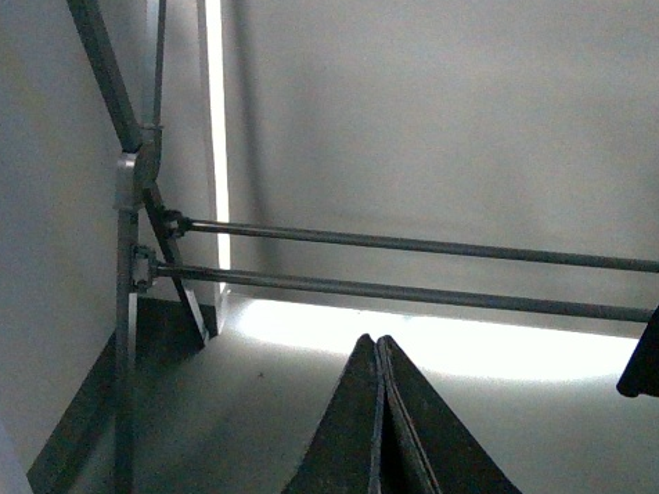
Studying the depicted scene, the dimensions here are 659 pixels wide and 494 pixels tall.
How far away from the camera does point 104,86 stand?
80.8cm

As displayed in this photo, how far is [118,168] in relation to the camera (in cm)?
91.1

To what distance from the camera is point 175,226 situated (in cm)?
114.1

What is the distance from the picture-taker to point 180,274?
40.74 inches

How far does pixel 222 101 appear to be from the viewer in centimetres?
130.4

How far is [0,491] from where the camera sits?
72.8cm

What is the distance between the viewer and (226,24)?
1210 mm

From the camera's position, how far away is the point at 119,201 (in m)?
0.931

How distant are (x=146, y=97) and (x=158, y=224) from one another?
0.268 metres

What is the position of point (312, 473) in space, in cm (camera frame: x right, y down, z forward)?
(-0.2, 2.7, 6.6)

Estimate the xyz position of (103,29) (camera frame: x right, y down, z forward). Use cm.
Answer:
(-32.0, -30.7, 76.9)

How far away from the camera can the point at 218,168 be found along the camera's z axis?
137.5 centimetres

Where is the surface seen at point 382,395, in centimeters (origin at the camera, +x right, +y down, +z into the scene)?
(0.8, 2.2, 8.2)
